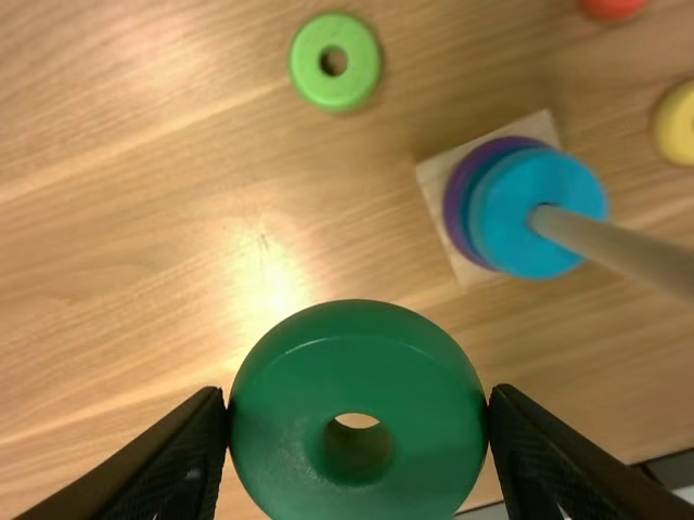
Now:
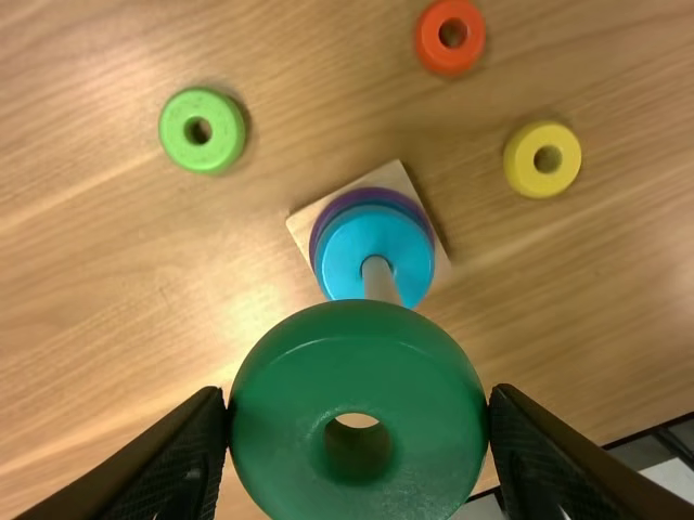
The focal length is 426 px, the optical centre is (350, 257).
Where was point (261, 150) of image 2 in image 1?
[392, 90]
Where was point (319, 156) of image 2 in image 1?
[453, 102]
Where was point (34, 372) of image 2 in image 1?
[118, 316]
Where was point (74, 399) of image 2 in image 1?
[157, 349]
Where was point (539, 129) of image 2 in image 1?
out of view
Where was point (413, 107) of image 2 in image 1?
[563, 55]
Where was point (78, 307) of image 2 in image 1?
[172, 249]
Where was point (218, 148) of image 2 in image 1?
[352, 83]
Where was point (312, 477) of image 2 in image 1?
moved
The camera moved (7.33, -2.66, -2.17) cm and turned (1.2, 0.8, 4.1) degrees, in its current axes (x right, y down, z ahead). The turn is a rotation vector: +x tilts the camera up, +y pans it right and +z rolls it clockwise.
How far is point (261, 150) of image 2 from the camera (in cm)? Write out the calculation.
Same point in image 1: (392, 90)
Lens distortion: small
Without the rotation = (392, 90) rotated by (-1.2, -0.8, -4.1) degrees = (374, 98)
Disparity in x = 374 − 261 = 113 px
Pixels from centre = 374 − 350 = 24 px
Depth = (focal length × move right − pixels from centre × move ahead) / disparity = (426 × 7.33 − 24 × (-2.17)) / 113 = (3122.58 − (-52.08)) / 113 = 3174.66 / 113 = 28.1 cm
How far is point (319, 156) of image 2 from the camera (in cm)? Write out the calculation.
Same point in image 1: (453, 102)
Lens distortion: small
Without the rotation = (453, 102) rotated by (-1.2, -0.8, -4.1) degrees = (435, 106)
Disparity in x = 435 − 319 = 116 px
Pixels from centre = 435 − 350 = 85 px
Depth = (focal length × move right − pixels from centre × move ahead) / disparity = (426 × 7.33 − 85 × (-2.17)) / 116 = (3122.58 − (-184.45)) / 116 = 3307.03 / 116 = 28.5 cm
